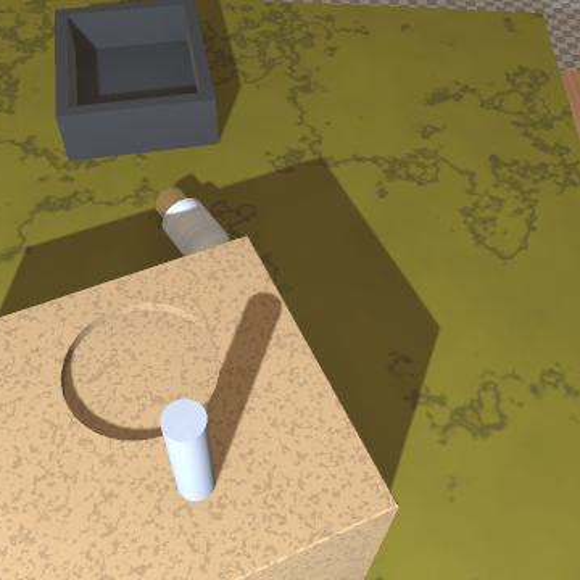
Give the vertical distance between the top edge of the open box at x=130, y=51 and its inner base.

0.9 inches.

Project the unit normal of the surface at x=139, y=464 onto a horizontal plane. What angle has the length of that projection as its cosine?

90°.

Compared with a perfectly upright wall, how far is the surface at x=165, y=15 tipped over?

1°.

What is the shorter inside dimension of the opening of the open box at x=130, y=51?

2.4 inches.

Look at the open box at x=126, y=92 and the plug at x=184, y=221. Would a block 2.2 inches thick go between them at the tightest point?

Nope.

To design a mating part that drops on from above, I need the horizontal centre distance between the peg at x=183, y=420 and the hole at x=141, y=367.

1.4 inches.

